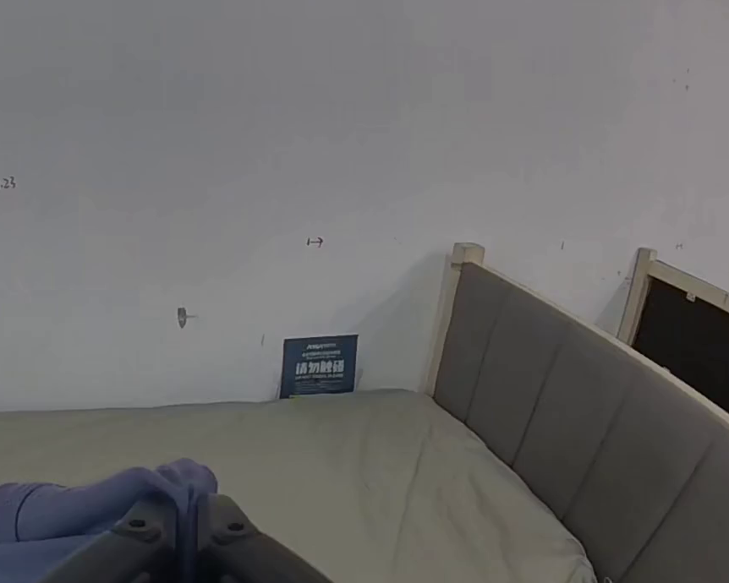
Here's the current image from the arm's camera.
Which has the lower depth value, pixel (608, 411) or pixel (89, 394)? Reply in plain English.
Looks like pixel (608, 411).
distance pixel (311, 111) and pixel (606, 310)
Report lengths in inches. Reply in plain English.
I get 46.0 inches.
Tell me how much more distant pixel (293, 367) is than pixel (311, 111). Report lengths in inches. Reply in plain English.
6.6 inches farther.
